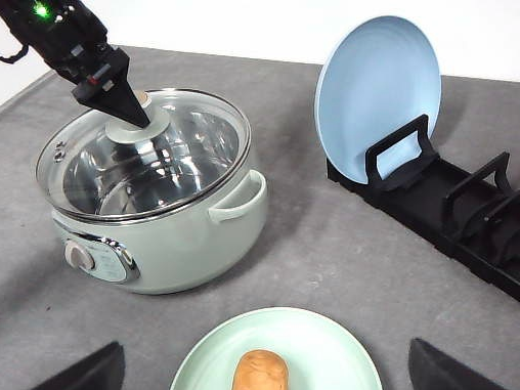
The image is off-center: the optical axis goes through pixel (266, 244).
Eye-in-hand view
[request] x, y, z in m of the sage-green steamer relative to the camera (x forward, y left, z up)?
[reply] (0.481, 0.074, 0.005)
